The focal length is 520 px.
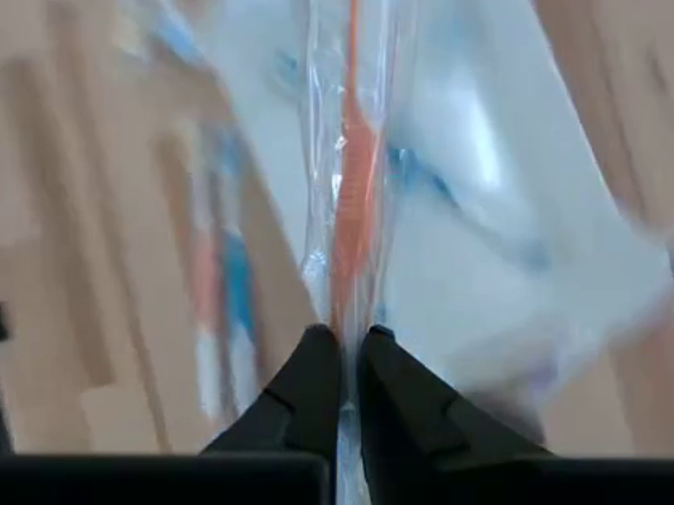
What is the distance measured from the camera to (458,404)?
0.239ft

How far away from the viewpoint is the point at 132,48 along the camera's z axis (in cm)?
30.3

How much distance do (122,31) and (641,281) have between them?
326 mm

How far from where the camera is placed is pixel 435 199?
0.949 ft

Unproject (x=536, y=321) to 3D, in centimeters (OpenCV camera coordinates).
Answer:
(10.8, 3.8, 29.1)

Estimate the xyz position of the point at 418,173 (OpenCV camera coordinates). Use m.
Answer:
(0.044, -0.043, 0.289)

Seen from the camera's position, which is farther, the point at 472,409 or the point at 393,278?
the point at 393,278

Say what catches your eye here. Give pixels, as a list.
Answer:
- orange toothbrush (349, 193)

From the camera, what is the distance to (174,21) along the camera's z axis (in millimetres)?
300

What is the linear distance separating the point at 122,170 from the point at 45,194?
5.3cm

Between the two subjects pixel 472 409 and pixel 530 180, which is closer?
pixel 472 409

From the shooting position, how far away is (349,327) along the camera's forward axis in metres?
0.104

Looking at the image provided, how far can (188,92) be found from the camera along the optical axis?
30.1 centimetres

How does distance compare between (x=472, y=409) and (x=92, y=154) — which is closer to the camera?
(x=472, y=409)

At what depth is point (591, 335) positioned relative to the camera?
292mm

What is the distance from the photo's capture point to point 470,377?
29.5 cm

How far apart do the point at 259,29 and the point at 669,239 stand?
251 millimetres

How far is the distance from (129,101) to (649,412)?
1.124ft
